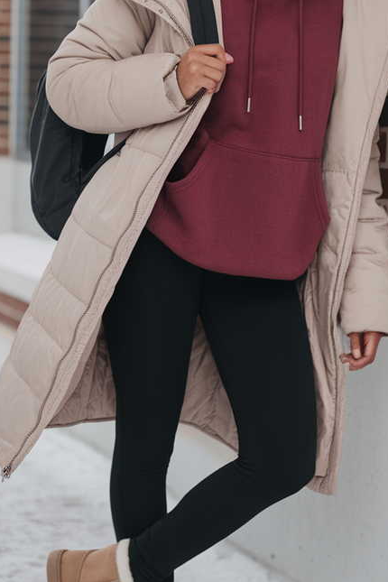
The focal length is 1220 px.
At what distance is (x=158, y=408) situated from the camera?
2.59m

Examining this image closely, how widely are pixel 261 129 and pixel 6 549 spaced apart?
1.89 meters

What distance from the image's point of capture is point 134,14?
2.54 meters

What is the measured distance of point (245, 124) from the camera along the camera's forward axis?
2467mm

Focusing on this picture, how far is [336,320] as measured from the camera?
105 inches

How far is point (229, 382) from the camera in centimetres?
259

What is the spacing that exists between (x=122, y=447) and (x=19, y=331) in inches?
13.2

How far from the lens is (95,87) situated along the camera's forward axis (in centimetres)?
243

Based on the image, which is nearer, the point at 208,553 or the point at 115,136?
the point at 115,136

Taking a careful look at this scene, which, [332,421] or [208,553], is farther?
[208,553]

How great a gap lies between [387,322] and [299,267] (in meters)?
0.27

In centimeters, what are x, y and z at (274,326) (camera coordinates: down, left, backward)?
(7, -17, -257)

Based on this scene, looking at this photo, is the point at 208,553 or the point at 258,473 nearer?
the point at 258,473

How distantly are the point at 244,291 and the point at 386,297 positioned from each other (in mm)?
323

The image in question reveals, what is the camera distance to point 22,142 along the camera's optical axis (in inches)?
282

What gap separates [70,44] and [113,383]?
2.62ft

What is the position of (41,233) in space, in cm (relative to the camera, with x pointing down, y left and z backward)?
(-33, 87, -691)

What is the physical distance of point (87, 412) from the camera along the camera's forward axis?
2.81 meters

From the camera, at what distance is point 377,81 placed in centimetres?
259

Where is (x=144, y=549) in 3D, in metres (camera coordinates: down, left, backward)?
(0.54, 0.10, -2.59)

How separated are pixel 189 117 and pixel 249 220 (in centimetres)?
24
